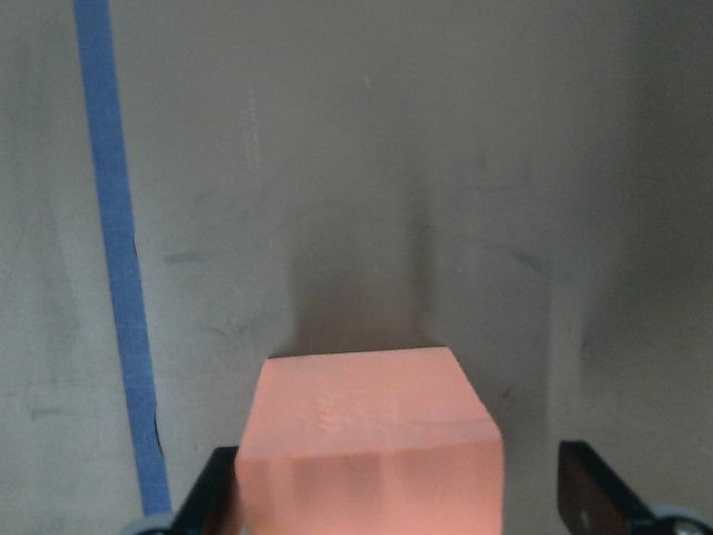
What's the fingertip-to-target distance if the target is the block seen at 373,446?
4.6 cm

